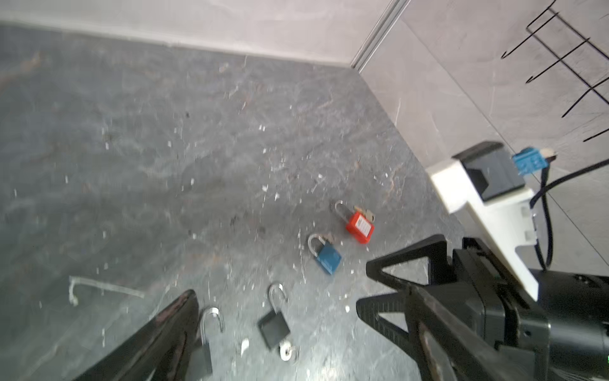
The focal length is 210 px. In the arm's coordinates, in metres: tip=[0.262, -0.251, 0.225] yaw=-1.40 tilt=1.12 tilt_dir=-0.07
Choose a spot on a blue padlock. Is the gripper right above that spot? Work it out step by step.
Blue padlock: at (328, 257)
Where the gripper would land: (221, 325)
Offset right in the image: about 0.148 m
Offset up in the image: about 0.088 m
Image right, in the arm's axes = (cos(yaw), sin(yaw)) = (cos(-1.40), sin(-1.40)) = (0.170, -0.985)
Image up, in the arm's axes = (-sin(yaw), cos(yaw)) = (0.985, 0.170)
Move = offset right * image right + offset up * image up = 0.148 * (0.170, -0.985) + 0.088 * (0.985, 0.170) = (0.112, -0.131) m
Target = tip + move = (0.262, -0.251) + (0.112, -0.131) = (0.374, -0.382) m
Length of the move = sqrt(0.112^2 + (-0.131)^2) = 0.172 m
Lined up (within 0.02 m)? 0.172 >= 0.02, so no
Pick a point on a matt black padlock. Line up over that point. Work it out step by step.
Matt black padlock: at (273, 326)
Where the gripper would land: (221, 325)
Offset right in the image: about 0.063 m
Offset up in the image: about -0.001 m
Image right, in the arm's axes = (cos(yaw), sin(yaw)) = (cos(-1.40), sin(-1.40)) = (0.170, -0.985)
Image up, in the arm's axes = (-sin(yaw), cos(yaw)) = (0.985, 0.170)
Move = offset right * image right + offset up * image up = 0.063 * (0.170, -0.985) + (-0.001) * (0.985, 0.170) = (0.010, -0.062) m
Target = tip + move = (0.262, -0.251) + (0.010, -0.062) = (0.272, -0.313) m
Length of the move = sqrt(0.010^2 + (-0.062)^2) = 0.063 m
Lined up before moving (within 0.02 m)? 0.063 >= 0.02, so no
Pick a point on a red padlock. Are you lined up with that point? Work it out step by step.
Red padlock: at (360, 226)
Where the gripper would land: (221, 325)
Offset right in the image: about 0.219 m
Offset up in the image: about 0.148 m
Image right, in the arm's axes = (cos(yaw), sin(yaw)) = (cos(-1.40), sin(-1.40)) = (0.170, -0.985)
Image up, in the arm's axes = (-sin(yaw), cos(yaw)) = (0.985, 0.170)
Move = offset right * image right + offset up * image up = 0.219 * (0.170, -0.985) + 0.148 * (0.985, 0.170) = (0.183, -0.191) m
Target = tip + move = (0.262, -0.251) + (0.183, -0.191) = (0.445, -0.442) m
Length of the move = sqrt(0.183^2 + (-0.191)^2) = 0.265 m
Lined up (within 0.02 m)? 0.265 >= 0.02, so no
